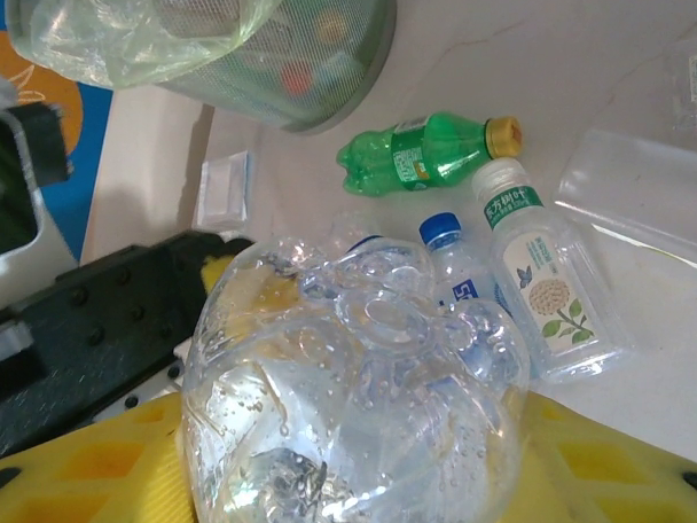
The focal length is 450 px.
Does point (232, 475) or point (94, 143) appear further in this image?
point (94, 143)

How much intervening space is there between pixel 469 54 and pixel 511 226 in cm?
18.9

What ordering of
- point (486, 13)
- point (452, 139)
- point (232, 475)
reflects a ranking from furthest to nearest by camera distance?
point (486, 13)
point (452, 139)
point (232, 475)

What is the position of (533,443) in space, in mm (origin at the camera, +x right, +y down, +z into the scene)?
(30, 29, 73)

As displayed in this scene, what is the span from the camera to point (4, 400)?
131mm

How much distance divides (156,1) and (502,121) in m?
0.257

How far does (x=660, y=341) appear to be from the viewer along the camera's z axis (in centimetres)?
28.8

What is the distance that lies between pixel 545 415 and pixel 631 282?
270 mm

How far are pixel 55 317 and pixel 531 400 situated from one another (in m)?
0.138

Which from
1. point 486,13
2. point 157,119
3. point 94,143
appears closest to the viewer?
point 486,13

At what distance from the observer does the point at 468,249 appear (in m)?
0.347

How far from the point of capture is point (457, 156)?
1.150ft

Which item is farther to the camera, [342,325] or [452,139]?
[452,139]

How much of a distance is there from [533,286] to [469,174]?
0.118 m

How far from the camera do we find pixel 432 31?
1.434 ft

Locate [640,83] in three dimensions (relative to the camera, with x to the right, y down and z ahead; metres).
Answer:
(0.204, -0.125, 0.314)

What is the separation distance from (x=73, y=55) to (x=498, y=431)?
1.203 feet

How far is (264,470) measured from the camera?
60 mm

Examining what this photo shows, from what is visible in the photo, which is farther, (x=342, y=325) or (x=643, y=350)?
(x=643, y=350)

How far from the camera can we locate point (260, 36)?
0.372m

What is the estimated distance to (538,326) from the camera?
280 mm

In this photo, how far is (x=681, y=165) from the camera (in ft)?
0.826

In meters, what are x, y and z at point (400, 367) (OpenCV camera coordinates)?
(0.008, 0.015, 0.066)
